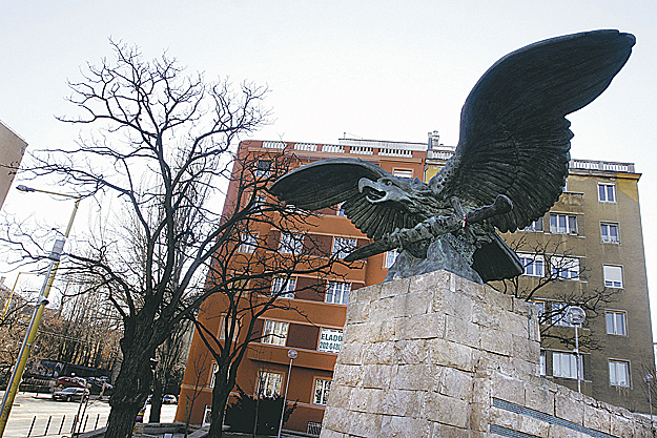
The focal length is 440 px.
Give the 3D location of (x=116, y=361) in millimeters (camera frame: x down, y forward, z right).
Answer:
(11244, 34438, -16701)

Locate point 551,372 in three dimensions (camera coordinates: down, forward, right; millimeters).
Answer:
(8374, 23891, 12159)

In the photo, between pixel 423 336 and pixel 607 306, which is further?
pixel 607 306

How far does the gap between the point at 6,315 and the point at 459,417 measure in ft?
78.7

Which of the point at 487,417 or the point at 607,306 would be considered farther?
the point at 607,306

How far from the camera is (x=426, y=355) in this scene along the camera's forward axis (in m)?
5.12

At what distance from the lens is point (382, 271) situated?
27141 millimetres

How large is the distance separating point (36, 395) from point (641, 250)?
4457cm

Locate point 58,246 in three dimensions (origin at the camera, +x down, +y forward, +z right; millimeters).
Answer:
(824, 13195, -8141)

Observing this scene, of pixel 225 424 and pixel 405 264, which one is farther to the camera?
pixel 225 424

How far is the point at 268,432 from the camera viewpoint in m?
20.8

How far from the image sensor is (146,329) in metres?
10.8

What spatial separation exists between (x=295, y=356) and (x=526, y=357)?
19680 millimetres

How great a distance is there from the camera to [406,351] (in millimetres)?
5422

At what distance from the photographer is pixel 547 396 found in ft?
18.4

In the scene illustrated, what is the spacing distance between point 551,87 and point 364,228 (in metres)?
3.46

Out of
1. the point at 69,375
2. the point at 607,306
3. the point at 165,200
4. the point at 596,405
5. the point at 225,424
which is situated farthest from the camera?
the point at 69,375

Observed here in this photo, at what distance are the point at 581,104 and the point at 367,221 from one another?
3.50 meters

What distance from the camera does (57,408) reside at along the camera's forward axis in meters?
28.7

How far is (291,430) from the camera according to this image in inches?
948

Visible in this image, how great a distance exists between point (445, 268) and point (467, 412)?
1.76m

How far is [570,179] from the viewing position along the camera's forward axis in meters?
28.4

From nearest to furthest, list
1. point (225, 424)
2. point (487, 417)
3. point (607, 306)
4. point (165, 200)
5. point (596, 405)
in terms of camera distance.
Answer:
point (487, 417) → point (596, 405) → point (165, 200) → point (225, 424) → point (607, 306)
